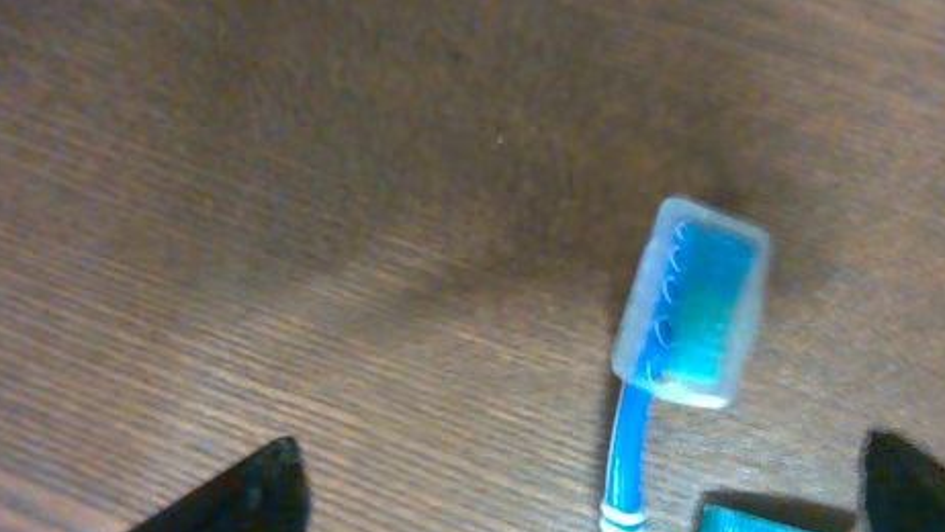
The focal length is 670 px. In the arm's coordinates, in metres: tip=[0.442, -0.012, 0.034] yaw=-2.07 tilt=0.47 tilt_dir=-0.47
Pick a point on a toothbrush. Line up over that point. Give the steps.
Toothbrush: at (688, 328)
Where the gripper would land: (570, 406)
Gap right in the image ≈ 0.022 m
Gap up in the image ≈ 0.018 m
Image right, in the arm's axes = (cos(yaw), sin(yaw)) = (cos(-2.07), sin(-2.07)) = (-0.479, -0.878)
Image up, in the arm's axes = (-sin(yaw), cos(yaw)) = (0.878, -0.479)
Move = gap right · image right + gap up · image up = 0.022 · (-0.479, -0.878) + 0.018 · (0.878, -0.479) = (0.005, -0.028) m
Goal = tip + move = (0.442, -0.012) + (0.005, -0.028) = (0.447, -0.040) m
Distance to move = √(0.005² + (-0.028)²) = 0.028 m
Already lined up (within 0.02 m)? 0.028 ≥ 0.02, so no
